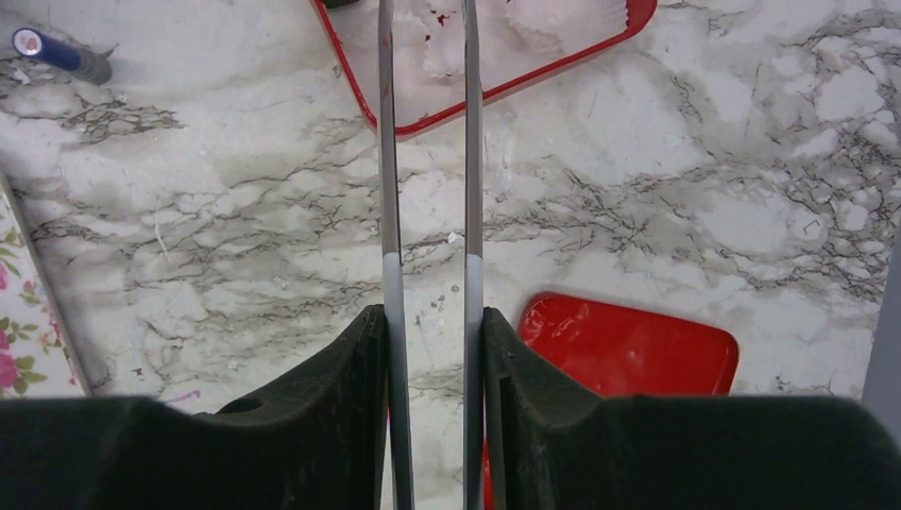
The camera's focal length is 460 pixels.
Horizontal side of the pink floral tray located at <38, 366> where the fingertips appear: right
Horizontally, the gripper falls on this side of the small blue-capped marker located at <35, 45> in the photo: right
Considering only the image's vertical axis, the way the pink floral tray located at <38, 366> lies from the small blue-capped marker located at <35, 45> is down.
